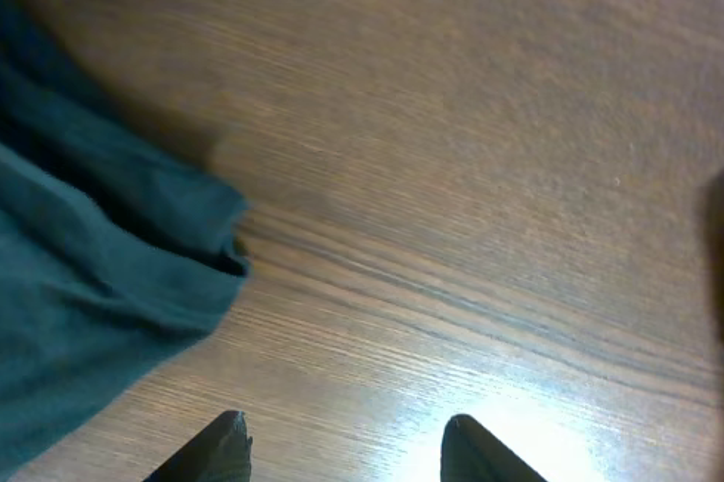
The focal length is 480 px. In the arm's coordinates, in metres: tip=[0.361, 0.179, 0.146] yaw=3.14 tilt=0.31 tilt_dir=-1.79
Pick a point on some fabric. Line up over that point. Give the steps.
Fabric: pixel (61, 269)
Where the gripper would land: (325, 292)
Error right in the image: about -0.124 m
Error up in the image: about 0.015 m
Image right, in the arm's axes = (cos(yaw), sin(yaw)) = (cos(3.14), sin(3.14)) = (-1.000, 0.002)
Image up, in the arm's axes = (-sin(yaw), cos(yaw)) = (-0.002, -1.000)
Move = error right * image right + error up * image up = -0.124 * (-1.000, 0.002) + 0.015 * (-0.002, -1.000) = (0.124, -0.015) m
New position = tip + move = (0.361, 0.179) + (0.124, -0.015) = (0.485, 0.164) m
Distance to move = sqrt(0.124^2 + (-0.015)^2) = 0.125 m
Lined up already (within 0.02 m)? 0.125 >= 0.02, so no
